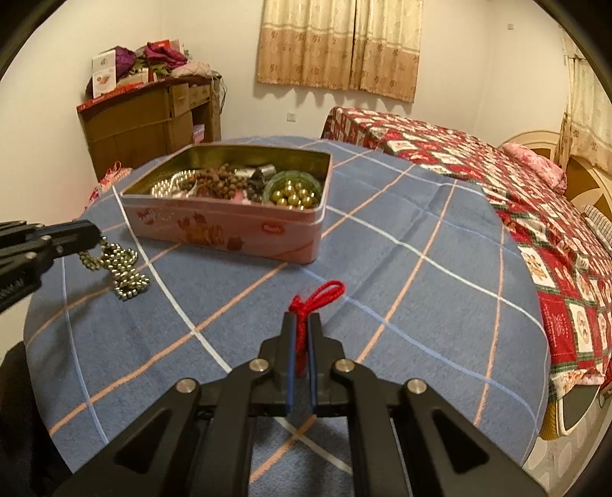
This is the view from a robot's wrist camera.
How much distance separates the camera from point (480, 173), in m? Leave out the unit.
0.429

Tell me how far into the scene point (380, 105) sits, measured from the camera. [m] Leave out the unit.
1.869

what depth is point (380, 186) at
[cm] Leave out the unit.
30.8

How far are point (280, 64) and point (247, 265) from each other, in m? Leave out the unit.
2.174

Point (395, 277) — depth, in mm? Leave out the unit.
184

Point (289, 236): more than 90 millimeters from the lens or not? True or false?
true

